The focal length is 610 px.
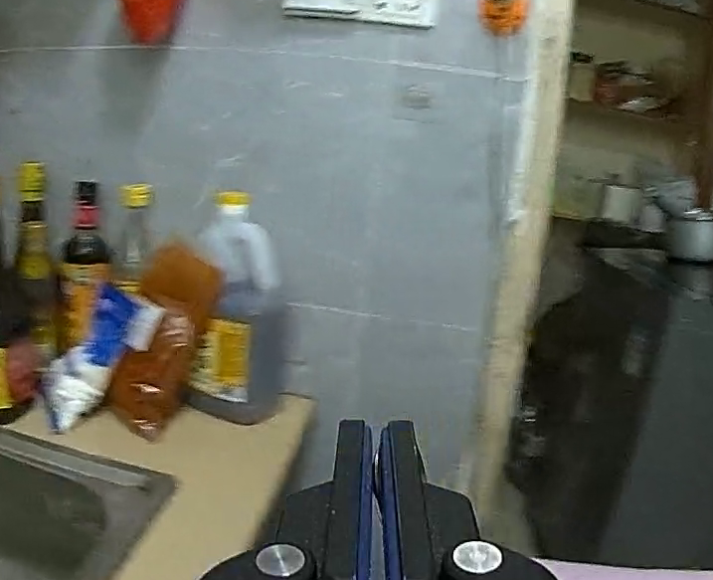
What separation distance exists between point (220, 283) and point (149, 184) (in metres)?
0.186

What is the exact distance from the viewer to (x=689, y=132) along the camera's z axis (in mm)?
1796

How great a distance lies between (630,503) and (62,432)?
1085mm

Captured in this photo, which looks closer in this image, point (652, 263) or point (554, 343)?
point (652, 263)

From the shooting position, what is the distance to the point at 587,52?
183.2 cm

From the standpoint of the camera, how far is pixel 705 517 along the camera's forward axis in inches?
44.91

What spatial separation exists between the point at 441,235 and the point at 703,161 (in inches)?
58.58

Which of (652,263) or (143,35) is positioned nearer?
(143,35)

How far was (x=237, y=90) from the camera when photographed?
68.0 cm

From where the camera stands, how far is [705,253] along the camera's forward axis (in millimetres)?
1286

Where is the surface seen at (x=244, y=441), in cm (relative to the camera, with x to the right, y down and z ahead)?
(-12.1, 16.3, 64.0)

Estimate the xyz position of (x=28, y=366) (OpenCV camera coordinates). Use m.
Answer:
(-0.361, 0.085, 0.603)

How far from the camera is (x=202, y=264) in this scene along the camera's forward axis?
63.8cm

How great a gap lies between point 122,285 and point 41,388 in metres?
0.159

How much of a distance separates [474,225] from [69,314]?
0.500m

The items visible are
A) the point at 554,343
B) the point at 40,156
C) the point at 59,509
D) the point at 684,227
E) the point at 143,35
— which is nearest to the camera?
the point at 59,509

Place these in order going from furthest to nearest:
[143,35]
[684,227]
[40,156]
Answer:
[684,227] → [40,156] → [143,35]

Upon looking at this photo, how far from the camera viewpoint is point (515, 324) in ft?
2.364

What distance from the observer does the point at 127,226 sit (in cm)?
71.2

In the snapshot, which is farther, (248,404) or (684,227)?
(684,227)

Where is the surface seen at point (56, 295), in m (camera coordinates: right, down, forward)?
(-0.366, 0.008, 0.685)

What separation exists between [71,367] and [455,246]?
1.490 feet

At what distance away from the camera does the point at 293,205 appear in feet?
2.316
